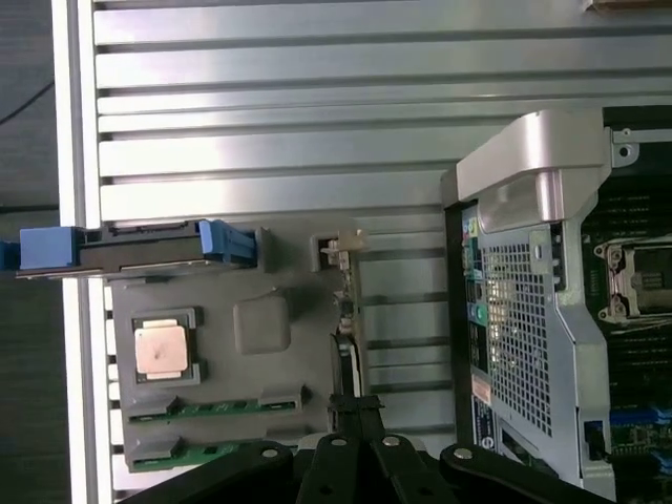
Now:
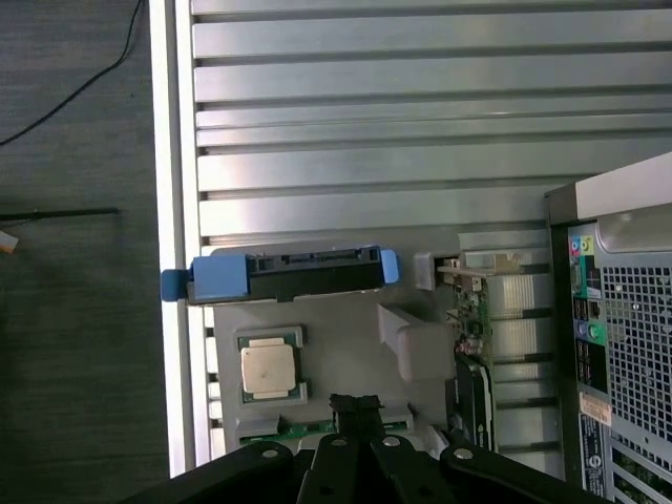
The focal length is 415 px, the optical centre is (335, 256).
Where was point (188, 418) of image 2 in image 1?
[89, 398]
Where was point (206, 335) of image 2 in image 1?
[106, 317]
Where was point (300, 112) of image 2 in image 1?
[201, 98]
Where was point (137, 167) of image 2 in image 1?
hidden
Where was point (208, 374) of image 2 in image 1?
[108, 355]
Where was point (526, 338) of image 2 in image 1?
[425, 322]
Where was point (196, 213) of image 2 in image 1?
[98, 197]
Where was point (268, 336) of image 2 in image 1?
[161, 317]
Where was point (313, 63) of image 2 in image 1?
[214, 50]
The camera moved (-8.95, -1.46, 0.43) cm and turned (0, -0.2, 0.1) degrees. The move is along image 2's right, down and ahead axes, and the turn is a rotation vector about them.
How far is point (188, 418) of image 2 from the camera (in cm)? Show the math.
In image 1: (89, 398)
Lens distortion: small
Corrected for the turn = (89, 398) rotated by (0, 0.2, -0.1) degrees = (91, 398)
Shift in x = 91 - 188 = -97 px
Pixels from centre = 91 - 335 = -244 px
Depth = (focal length * move right - pixels from centre * move ahead) / shift = (415 * (-8.95) - (-244) * 0.43) / (-97) = (-3714.25 - (-104.92)) / (-97) = -3609.33 / (-97) = 37.2 cm
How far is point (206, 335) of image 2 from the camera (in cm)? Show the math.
In image 1: (106, 317)
Lens distortion: small
Corrected for the turn = (106, 317) rotated by (0, 0.2, -0.1) degrees = (108, 317)
Shift in x = 108 - 206 = -98 px
Pixels from centre = 108 - 335 = -227 px
Depth = (focal length * move right - pixels from centre * move ahead) / shift = (415 * (-8.95) - (-227) * 0.43) / (-98) = (-3714.25 - (-97.61)) / (-98) = -3616.64 / (-98) = 36.9 cm
